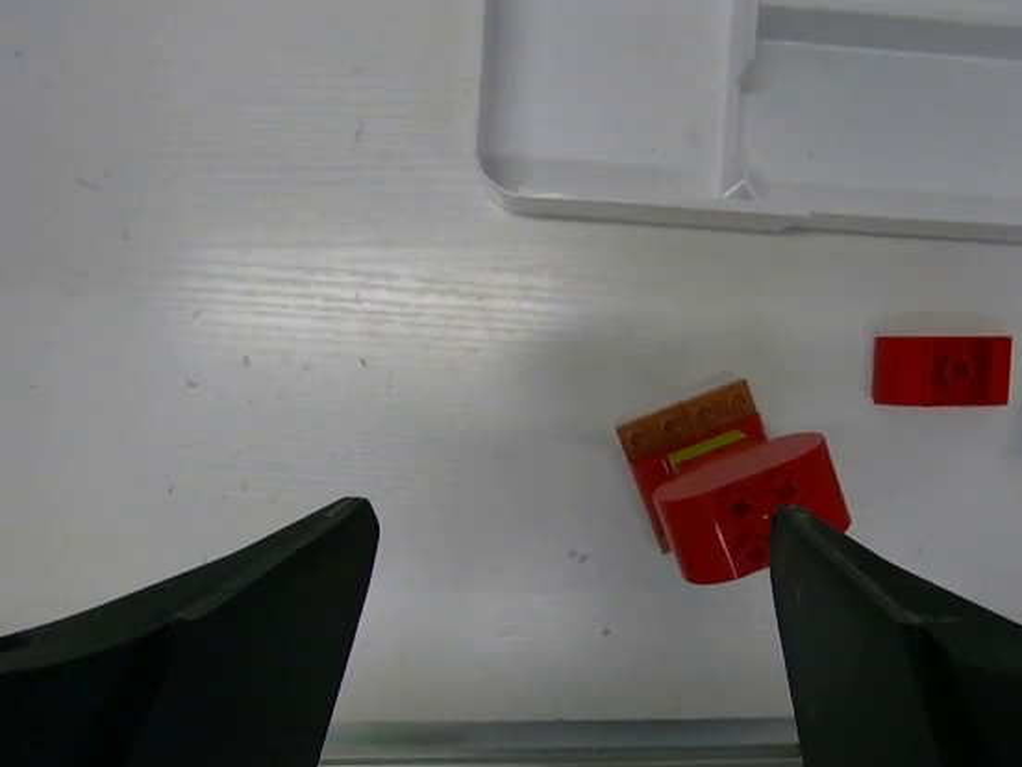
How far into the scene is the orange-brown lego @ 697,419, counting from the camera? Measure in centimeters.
32.8 centimeters

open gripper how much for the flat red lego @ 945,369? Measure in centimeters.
3.2 centimeters

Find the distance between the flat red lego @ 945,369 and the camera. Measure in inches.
12.7 inches

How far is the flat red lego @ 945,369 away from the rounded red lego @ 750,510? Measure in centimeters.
14.8 centimeters

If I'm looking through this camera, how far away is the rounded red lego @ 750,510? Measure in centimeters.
23.5 centimeters

